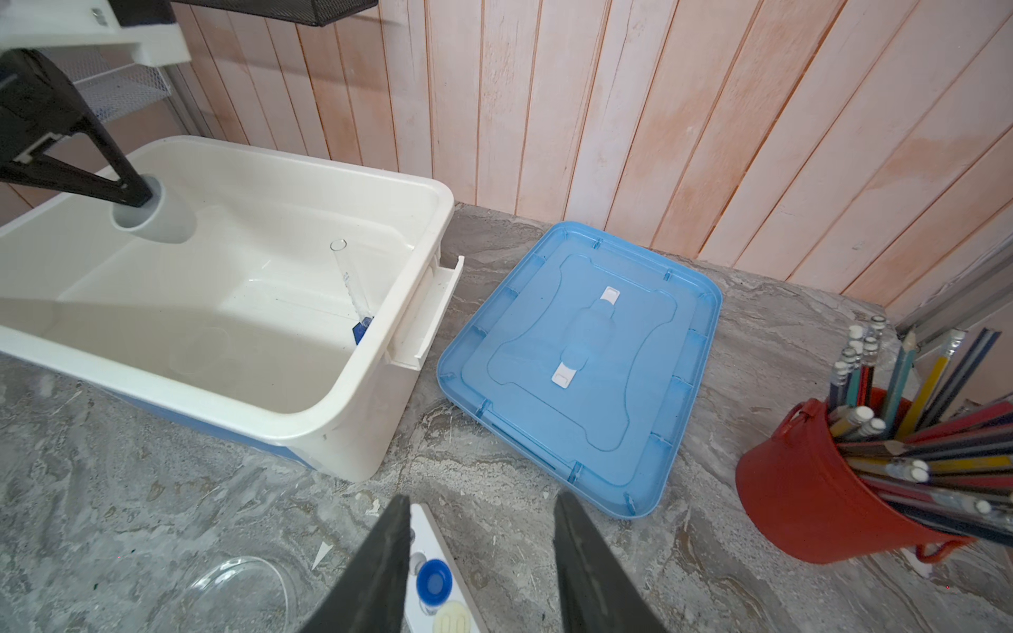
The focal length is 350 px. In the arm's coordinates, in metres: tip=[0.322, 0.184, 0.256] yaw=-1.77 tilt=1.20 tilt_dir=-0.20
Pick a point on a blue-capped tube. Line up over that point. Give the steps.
Blue-capped tube: pixel (434, 581)
Going straight down, the gripper lands at: (479, 602)
Gap right in the picture ~ -0.019 m
Gap up in the picture ~ -0.005 m (measured parallel to the ground, though from here the point appears above the landing spot)
Picture right, in the arm's axes = (cos(yaw), sin(yaw)) = (cos(-1.77), sin(-1.77)) = (-0.198, -0.980)
Picture up, in the arm's axes = (-sin(yaw), cos(yaw)) = (0.980, -0.198)
Move = gap right * picture right + gap up * picture up = -0.019 * (-0.198, -0.980) + (-0.005) * (0.980, -0.198) = (-0.001, 0.020) m
Goal = tip + move = (0.322, 0.184) + (-0.001, 0.020) = (0.321, 0.204) m
Distance to move = sqrt((-0.001)**2 + 0.020**2) = 0.02002 m
Lined up before moving (within 0.02 m)? 0.02002 >= 0.02, so no
